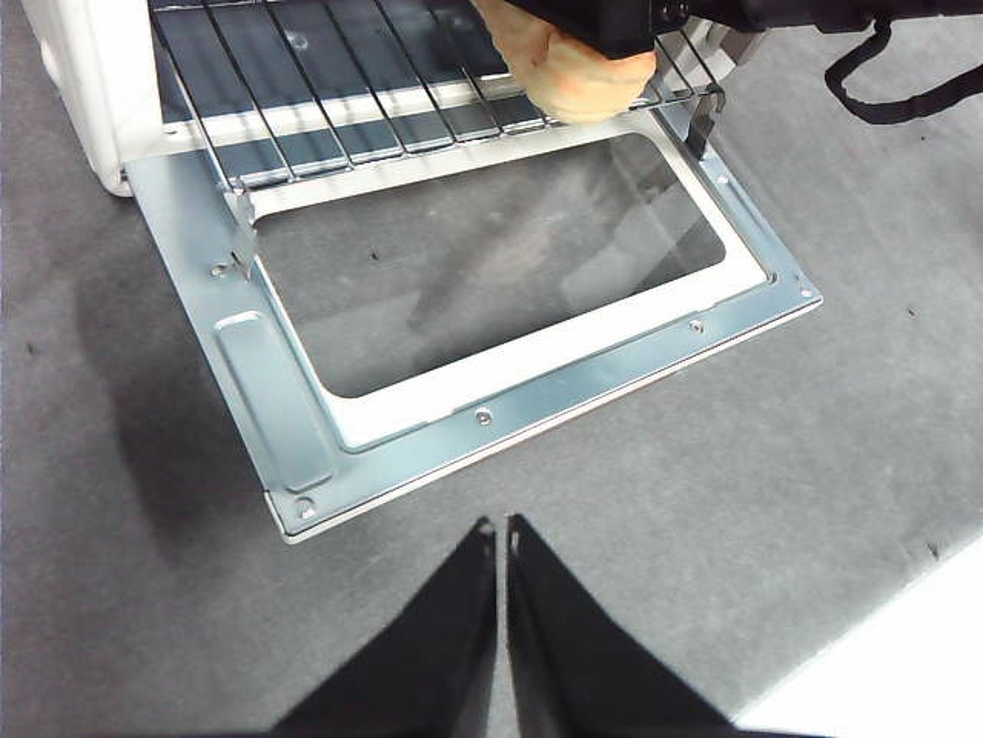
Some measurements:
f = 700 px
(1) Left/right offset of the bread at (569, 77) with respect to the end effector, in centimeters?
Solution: right 2.8 centimeters
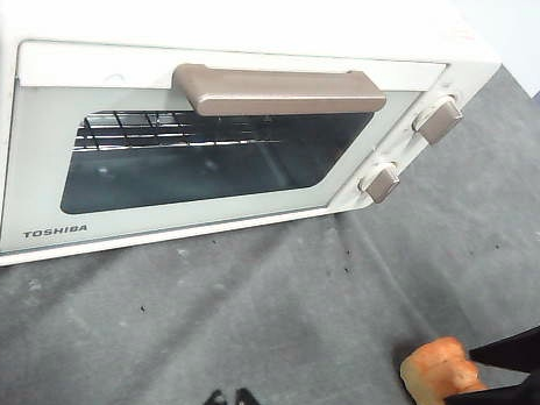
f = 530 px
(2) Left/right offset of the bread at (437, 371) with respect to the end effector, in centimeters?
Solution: right 16.8 centimeters
